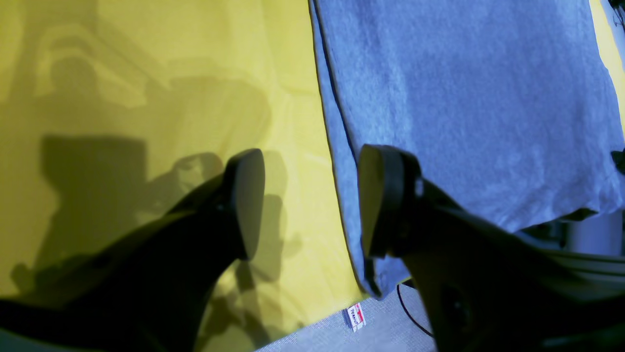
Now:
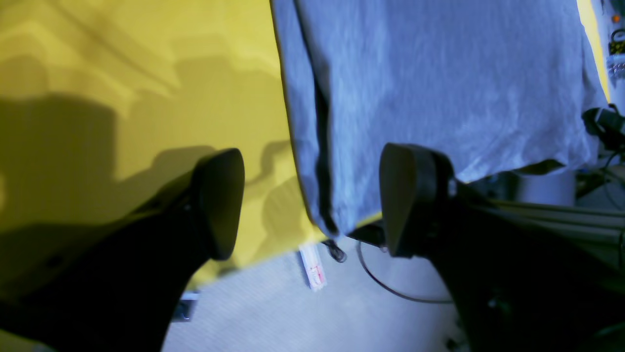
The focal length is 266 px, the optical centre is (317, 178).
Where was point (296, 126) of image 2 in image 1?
[344, 209]
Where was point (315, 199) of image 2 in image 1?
[361, 266]
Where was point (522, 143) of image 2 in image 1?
[551, 197]
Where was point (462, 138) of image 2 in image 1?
[487, 200]
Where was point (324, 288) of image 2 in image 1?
[364, 328]
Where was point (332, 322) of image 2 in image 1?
out of view
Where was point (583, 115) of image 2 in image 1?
[612, 160]
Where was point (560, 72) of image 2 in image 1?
[586, 122]
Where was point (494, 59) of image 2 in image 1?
[513, 125]
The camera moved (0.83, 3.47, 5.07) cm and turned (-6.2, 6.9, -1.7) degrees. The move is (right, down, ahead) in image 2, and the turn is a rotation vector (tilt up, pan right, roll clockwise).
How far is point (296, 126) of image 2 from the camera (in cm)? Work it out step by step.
Same point in image 1: (344, 209)
Lens distortion: small
With the camera's turn undone = (344, 209) rotated by (6.2, -6.9, 1.7) degrees = (311, 180)
Parallax in y = 180 - 126 = 54 px
Pixels from centre = 180 - 178 = 2 px
Depth = (focal length * move down - pixels from centre * move ahead) / parallax = (266 * 3.47 - 2 * 5.07) / 54 = (923.02 - 10.14) / 54 = 912.88 / 54 = 16.9 cm
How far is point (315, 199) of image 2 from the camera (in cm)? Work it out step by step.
Same point in image 1: (361, 266)
Lens distortion: small
With the camera's turn undone = (361, 266) rotated by (6.2, -6.9, 1.7) degrees = (326, 235)
Parallax in y = 235 - 199 = 36 px
Pixels from centre = 235 - 178 = 57 px
Depth = (focal length * move down - pixels from centre * move ahead) / parallax = (266 * 3.47 - 57 * 5.07) / 36 = (923.02 - 288.99) / 36 = 634.03 / 36 = 17.6 cm
